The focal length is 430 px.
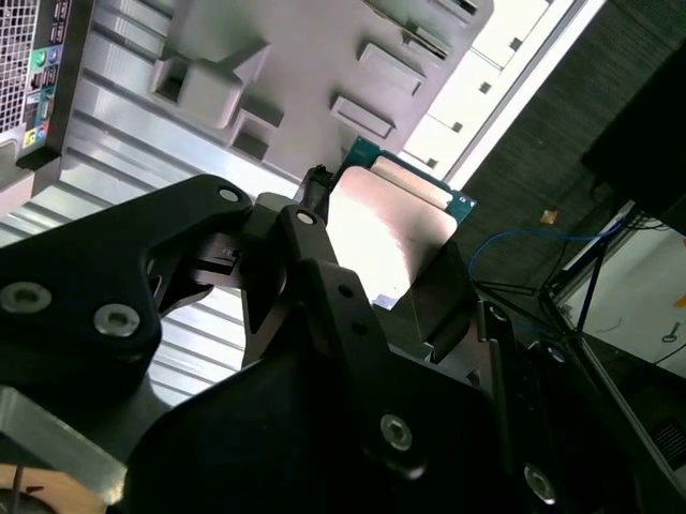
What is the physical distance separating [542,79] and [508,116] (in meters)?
0.038

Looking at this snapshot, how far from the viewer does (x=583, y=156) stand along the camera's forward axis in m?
1.231

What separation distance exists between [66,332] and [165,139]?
14.64 inches

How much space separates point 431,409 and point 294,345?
2.9 cm

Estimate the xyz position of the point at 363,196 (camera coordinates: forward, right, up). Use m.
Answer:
(0.155, 0.008, 0.021)

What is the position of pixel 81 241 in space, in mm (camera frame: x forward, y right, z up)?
(76, -47, 2)

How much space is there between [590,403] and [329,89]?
1.041 ft

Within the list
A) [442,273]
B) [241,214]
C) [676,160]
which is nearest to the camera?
[241,214]

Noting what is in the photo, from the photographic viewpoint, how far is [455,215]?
0.160 meters

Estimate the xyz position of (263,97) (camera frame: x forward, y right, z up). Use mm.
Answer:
(362, -67, 133)

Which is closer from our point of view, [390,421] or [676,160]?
[390,421]

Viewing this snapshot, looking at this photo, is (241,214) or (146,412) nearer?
(146,412)

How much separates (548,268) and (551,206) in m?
0.236

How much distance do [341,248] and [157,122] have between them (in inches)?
11.82

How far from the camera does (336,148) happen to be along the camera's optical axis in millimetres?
384

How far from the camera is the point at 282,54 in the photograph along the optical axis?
0.344 m

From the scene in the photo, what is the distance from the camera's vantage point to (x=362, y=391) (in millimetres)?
69

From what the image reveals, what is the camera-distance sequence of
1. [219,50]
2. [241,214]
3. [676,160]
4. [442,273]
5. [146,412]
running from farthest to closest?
[676,160] → [219,50] → [442,273] → [241,214] → [146,412]

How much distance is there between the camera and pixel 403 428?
67mm

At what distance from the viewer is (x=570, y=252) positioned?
138.4 centimetres

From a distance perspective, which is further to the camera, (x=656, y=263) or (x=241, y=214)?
(x=656, y=263)

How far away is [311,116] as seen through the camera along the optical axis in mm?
370

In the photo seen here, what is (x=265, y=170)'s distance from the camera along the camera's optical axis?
40.0 centimetres
